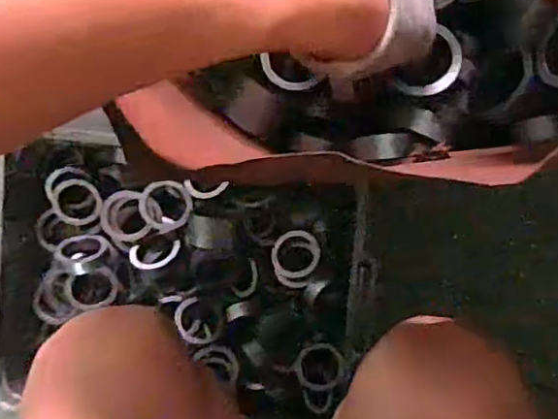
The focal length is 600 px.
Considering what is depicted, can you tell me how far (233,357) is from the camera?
681mm

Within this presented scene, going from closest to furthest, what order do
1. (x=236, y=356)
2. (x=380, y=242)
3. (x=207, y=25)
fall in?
(x=207, y=25)
(x=380, y=242)
(x=236, y=356)

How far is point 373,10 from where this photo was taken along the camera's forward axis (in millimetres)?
302

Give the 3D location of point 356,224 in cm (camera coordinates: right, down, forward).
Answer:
(8.2, 1.6, 62.4)

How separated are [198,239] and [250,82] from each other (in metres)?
0.237

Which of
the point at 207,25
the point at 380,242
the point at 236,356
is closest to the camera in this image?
the point at 207,25

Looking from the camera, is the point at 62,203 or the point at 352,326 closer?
the point at 352,326

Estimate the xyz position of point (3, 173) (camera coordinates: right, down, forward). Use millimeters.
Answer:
(-291, -39, 701)

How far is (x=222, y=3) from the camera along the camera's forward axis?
0.249 meters

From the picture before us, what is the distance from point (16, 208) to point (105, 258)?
108mm

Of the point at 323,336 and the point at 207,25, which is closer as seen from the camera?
the point at 207,25

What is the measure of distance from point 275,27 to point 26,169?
525 mm

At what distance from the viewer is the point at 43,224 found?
2.384 feet

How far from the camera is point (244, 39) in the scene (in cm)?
25.9

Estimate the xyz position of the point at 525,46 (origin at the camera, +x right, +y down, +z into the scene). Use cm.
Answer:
(15.4, -10.3, 36.0)

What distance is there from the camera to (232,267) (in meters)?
0.674

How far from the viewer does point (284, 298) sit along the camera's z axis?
2.197 feet

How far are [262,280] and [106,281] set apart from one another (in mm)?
189

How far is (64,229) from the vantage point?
2.410ft

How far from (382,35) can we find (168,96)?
16.6 cm

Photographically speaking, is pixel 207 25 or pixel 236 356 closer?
pixel 207 25

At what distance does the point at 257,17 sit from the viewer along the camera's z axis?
0.847 feet

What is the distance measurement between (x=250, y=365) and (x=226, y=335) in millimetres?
43
